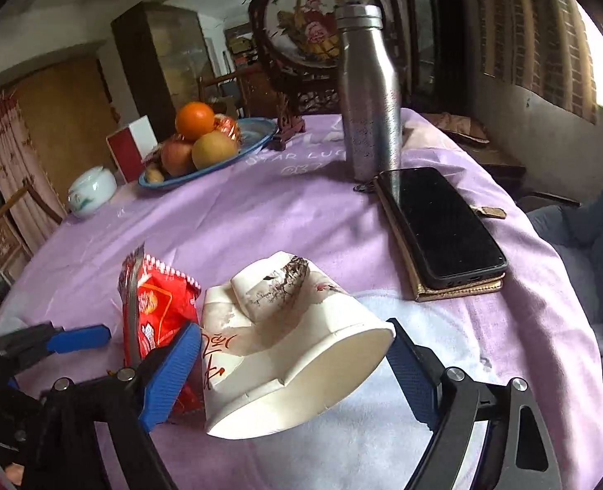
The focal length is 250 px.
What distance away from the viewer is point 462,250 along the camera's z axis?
0.558 ft

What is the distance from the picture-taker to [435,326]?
0.145 meters

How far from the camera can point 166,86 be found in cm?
180.6

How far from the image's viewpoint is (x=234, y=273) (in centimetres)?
21.5

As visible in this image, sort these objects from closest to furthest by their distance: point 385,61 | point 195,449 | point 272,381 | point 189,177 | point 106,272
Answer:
point 272,381 < point 195,449 < point 385,61 < point 106,272 < point 189,177

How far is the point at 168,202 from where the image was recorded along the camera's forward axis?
35.4 cm

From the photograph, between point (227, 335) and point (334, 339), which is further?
point (227, 335)

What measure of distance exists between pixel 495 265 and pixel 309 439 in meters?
0.174

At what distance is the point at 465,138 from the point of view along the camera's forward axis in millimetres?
961

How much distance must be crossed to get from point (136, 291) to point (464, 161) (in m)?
0.385

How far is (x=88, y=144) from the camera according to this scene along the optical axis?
61.29 inches

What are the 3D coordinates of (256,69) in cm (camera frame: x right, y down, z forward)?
(-19.3, -78.5, 92.2)

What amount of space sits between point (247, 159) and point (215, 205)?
14.4 centimetres

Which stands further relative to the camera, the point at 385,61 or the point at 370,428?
the point at 385,61

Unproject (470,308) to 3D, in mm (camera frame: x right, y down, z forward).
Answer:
(121, 44, 148)

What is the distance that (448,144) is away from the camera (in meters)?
0.339

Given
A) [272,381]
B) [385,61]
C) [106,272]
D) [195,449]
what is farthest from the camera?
[106,272]

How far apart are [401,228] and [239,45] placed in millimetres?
5207

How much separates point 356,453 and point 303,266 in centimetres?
10.8

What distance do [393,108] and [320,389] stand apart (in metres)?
0.274

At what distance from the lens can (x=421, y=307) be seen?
0.158m

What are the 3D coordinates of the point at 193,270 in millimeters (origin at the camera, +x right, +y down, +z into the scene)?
(-103, 24, 227)

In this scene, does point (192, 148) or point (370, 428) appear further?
point (192, 148)
